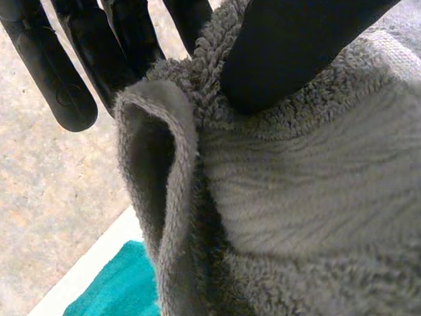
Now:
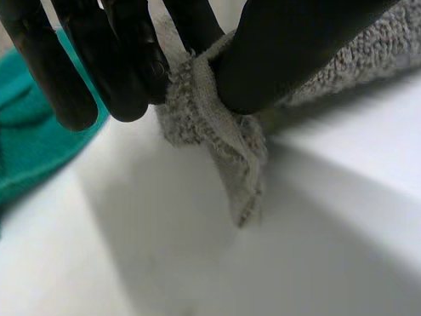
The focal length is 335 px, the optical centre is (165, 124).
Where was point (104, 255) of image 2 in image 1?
out of view
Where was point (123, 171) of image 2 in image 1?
out of view
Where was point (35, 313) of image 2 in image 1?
out of view
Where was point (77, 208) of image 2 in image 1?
out of view
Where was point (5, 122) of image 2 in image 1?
out of view
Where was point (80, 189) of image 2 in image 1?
out of view
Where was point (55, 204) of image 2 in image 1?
out of view
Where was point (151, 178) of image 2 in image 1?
out of view
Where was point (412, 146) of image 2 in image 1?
out of view
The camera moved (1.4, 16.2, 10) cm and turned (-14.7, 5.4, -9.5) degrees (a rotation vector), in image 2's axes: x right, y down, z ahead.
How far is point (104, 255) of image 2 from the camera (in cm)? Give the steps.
Match in image 1: out of view, so can't triangulate
Depth by eye ≈ 14.5 cm
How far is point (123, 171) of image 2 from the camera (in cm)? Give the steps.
Match in image 1: out of view, so can't triangulate
Depth by eye ≈ 18.3 cm
